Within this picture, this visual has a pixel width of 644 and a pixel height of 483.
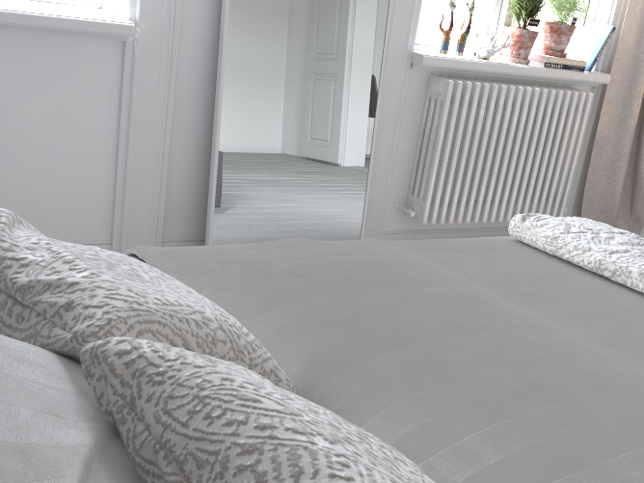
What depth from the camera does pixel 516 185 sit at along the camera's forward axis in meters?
3.74

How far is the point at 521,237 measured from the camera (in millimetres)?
1999

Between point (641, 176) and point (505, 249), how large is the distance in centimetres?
241

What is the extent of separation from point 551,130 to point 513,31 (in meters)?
0.47

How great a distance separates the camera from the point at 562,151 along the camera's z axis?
382 cm

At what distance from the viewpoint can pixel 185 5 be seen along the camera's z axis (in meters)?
2.87

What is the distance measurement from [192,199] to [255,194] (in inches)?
9.1

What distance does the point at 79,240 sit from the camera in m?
2.96

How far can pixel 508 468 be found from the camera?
91 centimetres

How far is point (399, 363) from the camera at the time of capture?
3.65 ft

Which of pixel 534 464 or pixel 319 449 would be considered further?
pixel 534 464

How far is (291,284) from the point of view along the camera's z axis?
1.37 meters

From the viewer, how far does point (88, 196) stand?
292 cm

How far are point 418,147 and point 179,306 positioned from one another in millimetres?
2693

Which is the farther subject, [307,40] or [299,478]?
[307,40]

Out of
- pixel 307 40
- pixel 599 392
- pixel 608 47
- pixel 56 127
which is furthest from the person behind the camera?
pixel 608 47

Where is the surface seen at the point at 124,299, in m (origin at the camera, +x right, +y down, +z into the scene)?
(-0.20, 0.06, 0.88)

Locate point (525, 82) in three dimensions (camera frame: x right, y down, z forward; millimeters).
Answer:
(893, -695, 3749)

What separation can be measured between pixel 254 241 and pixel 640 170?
2.01 m

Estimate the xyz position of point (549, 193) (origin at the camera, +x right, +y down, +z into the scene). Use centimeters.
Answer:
(104, -22, 389)

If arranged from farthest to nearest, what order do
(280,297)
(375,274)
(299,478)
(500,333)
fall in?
(375,274), (280,297), (500,333), (299,478)

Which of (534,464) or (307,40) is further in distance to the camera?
(307,40)

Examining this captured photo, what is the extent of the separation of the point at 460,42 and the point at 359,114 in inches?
22.4
